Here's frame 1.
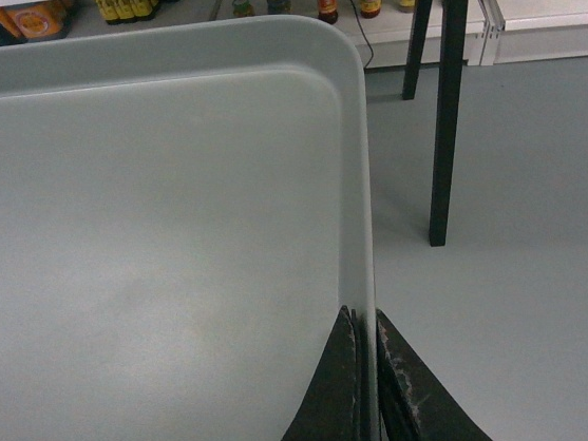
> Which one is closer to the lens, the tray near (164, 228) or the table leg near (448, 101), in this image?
tray
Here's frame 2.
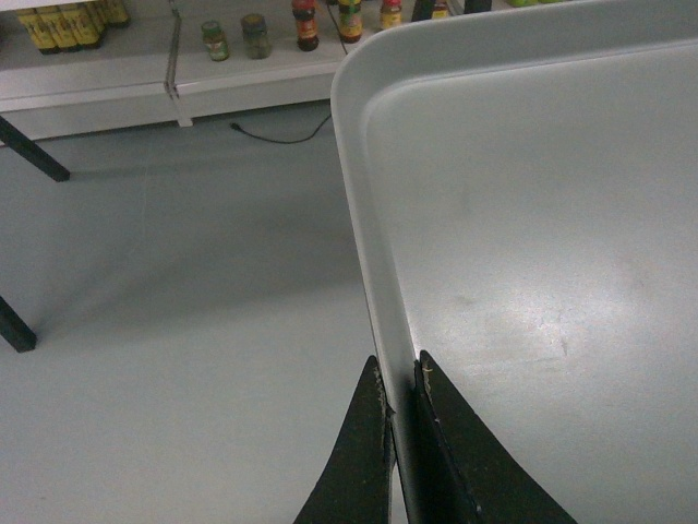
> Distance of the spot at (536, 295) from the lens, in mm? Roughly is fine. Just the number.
111
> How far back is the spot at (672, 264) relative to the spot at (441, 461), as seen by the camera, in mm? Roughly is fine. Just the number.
39
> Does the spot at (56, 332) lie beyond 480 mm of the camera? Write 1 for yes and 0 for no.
1
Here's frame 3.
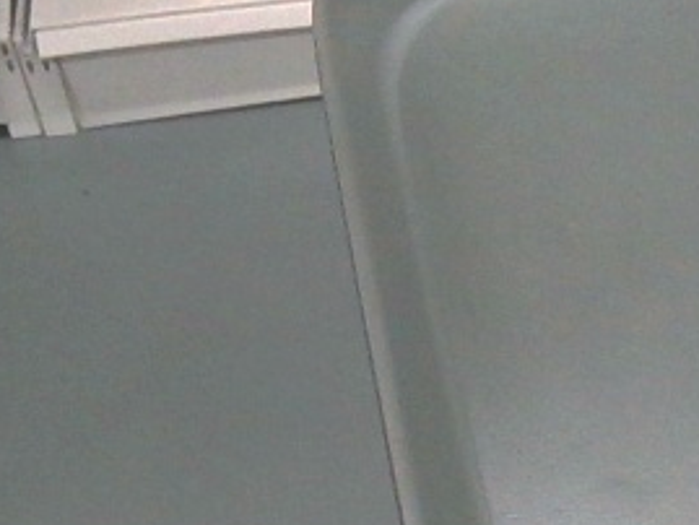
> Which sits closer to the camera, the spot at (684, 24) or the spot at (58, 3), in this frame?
spot at (684, 24)
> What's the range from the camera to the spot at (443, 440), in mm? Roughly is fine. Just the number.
111
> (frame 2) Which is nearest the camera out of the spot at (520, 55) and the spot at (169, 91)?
spot at (520, 55)
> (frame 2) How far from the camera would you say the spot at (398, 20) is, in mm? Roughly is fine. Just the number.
1315
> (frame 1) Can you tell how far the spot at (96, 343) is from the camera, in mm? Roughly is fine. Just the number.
110
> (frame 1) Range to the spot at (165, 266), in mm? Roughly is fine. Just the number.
118
